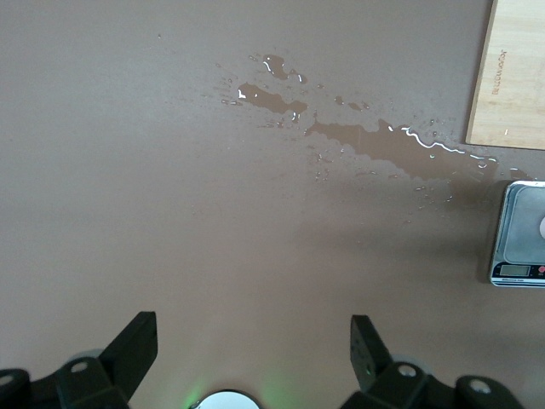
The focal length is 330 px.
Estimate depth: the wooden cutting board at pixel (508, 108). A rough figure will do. Estimated at 56 cm.
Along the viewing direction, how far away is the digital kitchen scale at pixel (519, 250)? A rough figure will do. Depth: 59 cm.
